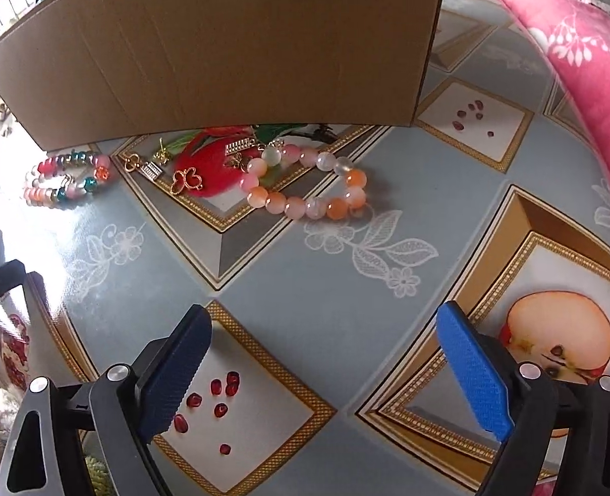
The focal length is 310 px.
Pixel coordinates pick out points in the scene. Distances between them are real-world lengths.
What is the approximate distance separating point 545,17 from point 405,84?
36.4cm

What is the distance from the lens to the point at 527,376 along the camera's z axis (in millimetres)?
62

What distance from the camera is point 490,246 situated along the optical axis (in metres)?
0.122

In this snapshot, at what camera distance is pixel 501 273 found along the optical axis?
0.116 m

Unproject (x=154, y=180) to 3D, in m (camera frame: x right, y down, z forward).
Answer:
(-0.086, -0.037, 0.159)

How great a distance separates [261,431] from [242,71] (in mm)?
158

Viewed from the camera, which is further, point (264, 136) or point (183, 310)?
point (264, 136)

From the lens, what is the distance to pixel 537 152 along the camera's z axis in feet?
0.450

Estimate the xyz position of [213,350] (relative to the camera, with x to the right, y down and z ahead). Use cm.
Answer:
(-3.7, 4.1, 11.7)

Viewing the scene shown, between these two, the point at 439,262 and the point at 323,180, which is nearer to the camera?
the point at 439,262

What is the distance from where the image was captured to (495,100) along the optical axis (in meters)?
0.160

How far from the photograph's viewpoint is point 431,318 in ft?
0.375

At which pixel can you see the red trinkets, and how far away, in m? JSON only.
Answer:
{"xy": [186, 181], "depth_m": 0.156}

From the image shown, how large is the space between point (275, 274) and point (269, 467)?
3.13 inches

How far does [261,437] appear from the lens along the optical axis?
3.96 inches

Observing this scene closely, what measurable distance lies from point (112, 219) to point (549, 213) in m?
0.235

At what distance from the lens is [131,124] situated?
0.547 ft

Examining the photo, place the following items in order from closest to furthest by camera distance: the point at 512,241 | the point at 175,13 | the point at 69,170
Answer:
the point at 175,13 → the point at 512,241 → the point at 69,170
